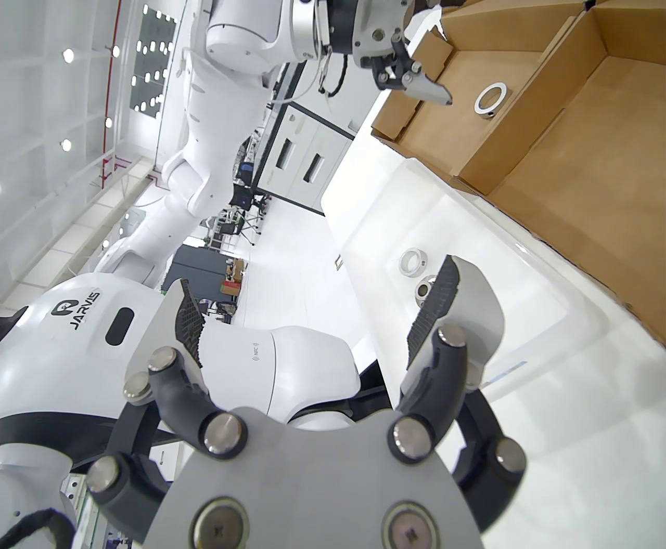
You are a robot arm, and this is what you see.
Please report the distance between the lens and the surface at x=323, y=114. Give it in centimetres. I'd estimate 93.7 centimetres.
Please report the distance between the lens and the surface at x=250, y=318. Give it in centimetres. I'd estimate 391.9 centimetres.
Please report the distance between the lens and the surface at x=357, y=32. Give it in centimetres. I'd estimate 23.2 centimetres.
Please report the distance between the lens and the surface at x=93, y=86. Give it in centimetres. I'd estimate 436.9 centimetres.
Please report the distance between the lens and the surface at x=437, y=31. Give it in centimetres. I'd estimate 45.9 centimetres.
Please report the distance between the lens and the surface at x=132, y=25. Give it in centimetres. I'd estimate 447.7 centimetres.
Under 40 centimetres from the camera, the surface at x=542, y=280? Yes
